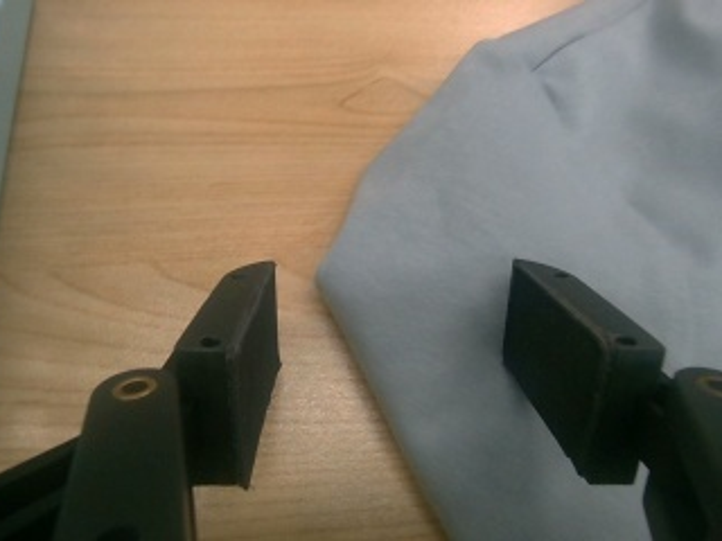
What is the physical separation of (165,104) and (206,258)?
0.05 m

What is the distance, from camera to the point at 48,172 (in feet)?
0.42

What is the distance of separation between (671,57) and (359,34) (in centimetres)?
11.4

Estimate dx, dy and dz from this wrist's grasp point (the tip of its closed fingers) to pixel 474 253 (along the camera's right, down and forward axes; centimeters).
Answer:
(2.3, -1.2, 0.6)

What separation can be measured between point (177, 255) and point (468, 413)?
0.08m

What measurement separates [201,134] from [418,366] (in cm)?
9.1

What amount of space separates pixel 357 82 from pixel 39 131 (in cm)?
9.4

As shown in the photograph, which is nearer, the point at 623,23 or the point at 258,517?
the point at 258,517

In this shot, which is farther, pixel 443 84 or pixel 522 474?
pixel 443 84

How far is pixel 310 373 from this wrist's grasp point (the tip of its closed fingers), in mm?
24

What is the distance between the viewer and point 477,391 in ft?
0.33

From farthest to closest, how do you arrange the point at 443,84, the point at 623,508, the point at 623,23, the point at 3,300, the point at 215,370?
1. the point at 623,23
2. the point at 443,84
3. the point at 3,300
4. the point at 623,508
5. the point at 215,370

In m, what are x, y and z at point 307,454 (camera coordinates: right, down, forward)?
(-0.012, 0.041, 0.109)

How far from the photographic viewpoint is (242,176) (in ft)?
0.45

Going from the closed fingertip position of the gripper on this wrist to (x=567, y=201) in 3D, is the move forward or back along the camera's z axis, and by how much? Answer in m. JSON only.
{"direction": "forward", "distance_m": 0.025}

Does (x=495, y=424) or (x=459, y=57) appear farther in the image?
(x=459, y=57)

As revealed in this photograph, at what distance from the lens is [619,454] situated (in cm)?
7.2

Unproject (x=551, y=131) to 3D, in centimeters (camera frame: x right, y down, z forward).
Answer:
(5.9, -4.3, 15.4)

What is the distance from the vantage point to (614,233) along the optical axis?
0.14m

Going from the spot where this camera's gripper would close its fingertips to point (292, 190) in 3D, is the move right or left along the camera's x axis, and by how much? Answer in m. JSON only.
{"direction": "left", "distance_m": 0.024}

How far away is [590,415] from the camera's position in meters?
0.07

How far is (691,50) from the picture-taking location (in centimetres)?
18.3

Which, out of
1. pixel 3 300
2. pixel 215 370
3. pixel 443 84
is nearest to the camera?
pixel 215 370

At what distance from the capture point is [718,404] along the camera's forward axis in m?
0.06

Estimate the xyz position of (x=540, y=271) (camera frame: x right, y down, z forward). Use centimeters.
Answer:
(3.4, 0.0, 9.5)

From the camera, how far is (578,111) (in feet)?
0.54

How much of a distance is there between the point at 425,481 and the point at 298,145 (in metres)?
0.10
